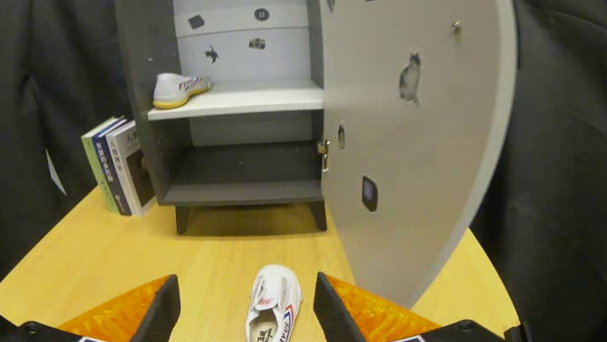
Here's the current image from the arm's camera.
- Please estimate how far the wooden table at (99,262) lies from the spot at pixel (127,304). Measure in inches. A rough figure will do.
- 22 in
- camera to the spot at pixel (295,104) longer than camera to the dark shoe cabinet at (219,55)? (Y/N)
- N
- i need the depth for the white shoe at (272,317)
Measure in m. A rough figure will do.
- 0.37 m
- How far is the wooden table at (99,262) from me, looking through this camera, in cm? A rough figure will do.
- 47 cm
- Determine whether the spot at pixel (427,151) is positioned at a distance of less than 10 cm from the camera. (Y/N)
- N
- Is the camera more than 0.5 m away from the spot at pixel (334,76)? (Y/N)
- N
